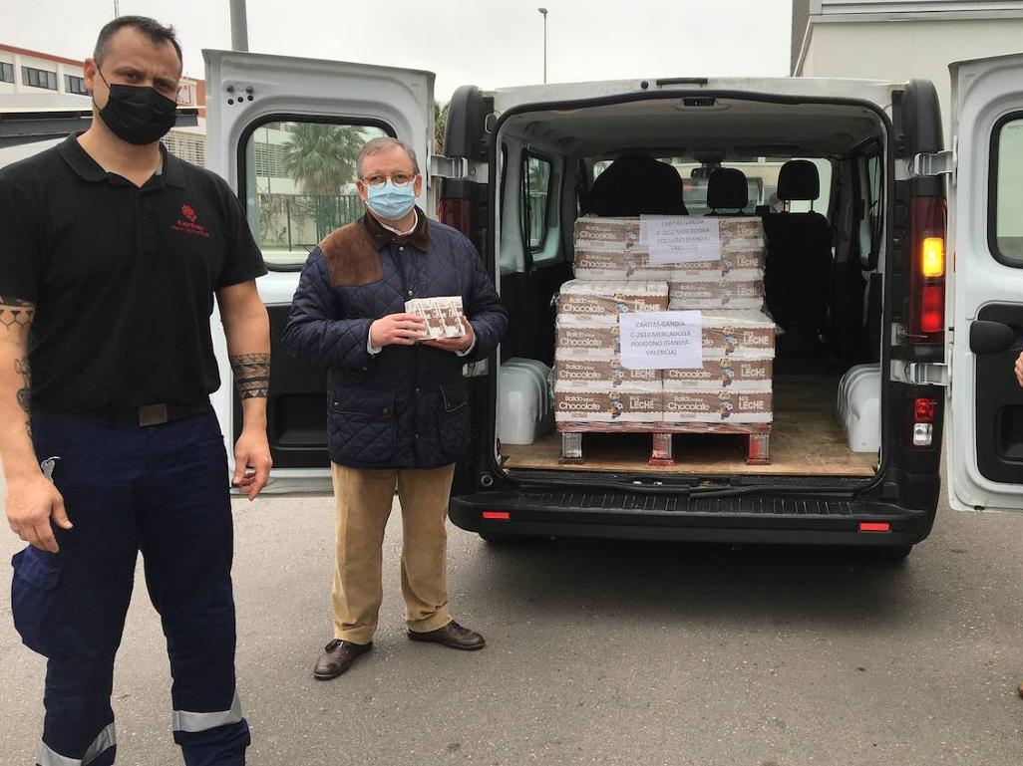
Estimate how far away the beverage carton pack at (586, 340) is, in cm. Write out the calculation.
Edge pixels: (554, 337), (618, 337)
Physical size ~ 27.7 cm
Size in pixels = 618 - 554 = 64 px
Focal length ~ 990 px
Depth = focal length * physical size / size in pixels = 990 * 27.7 / 64 = 428.5 cm
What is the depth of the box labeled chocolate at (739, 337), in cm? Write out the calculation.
Edge pixels: (702, 333), (777, 333)
Physical size ~ 32.2 cm
Size in pixels = 777 - 702 = 75 px
Depth = focal length * physical size / size in pixels = 990 * 32.2 / 75 = 425.0 cm
